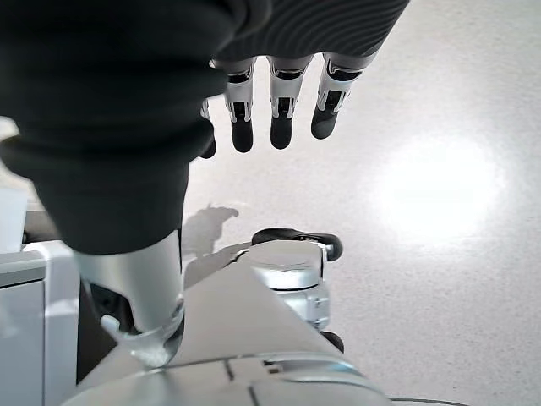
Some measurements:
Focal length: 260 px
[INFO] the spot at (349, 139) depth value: 0.539 m
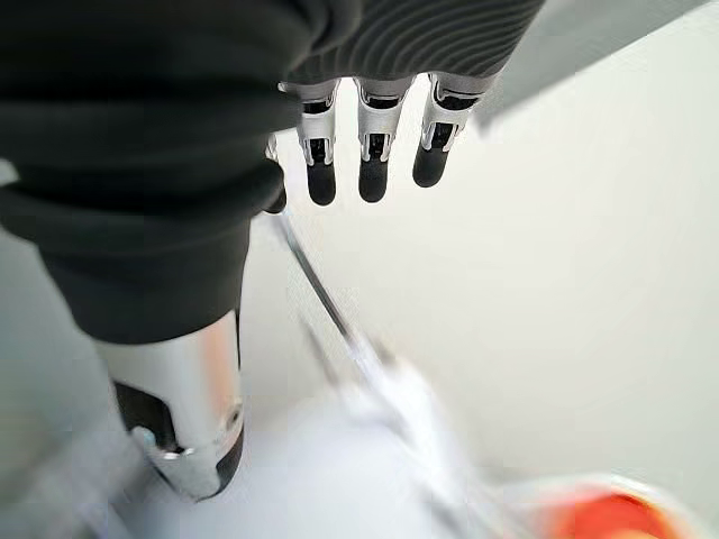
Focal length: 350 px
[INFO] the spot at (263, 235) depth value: 0.452 m
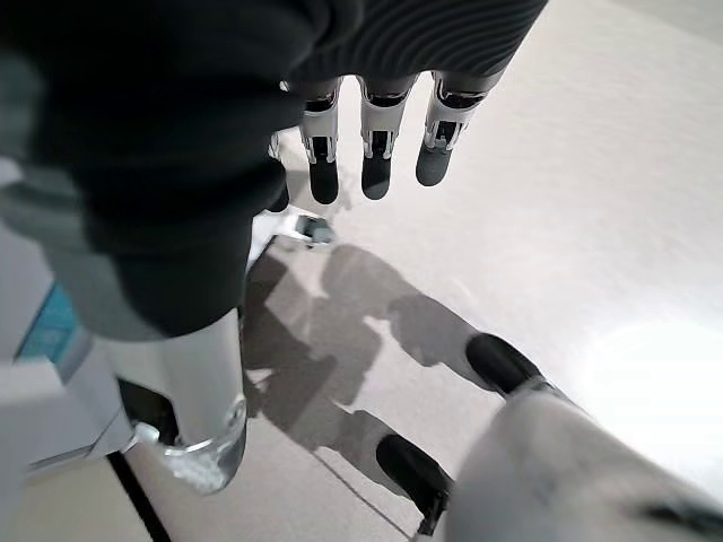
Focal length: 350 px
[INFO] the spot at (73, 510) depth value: 0.684 m
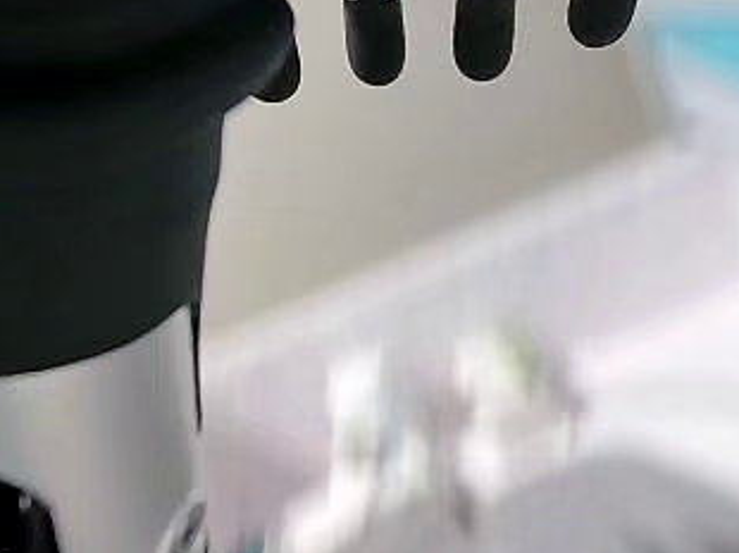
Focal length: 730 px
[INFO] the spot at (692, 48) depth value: 0.419 m
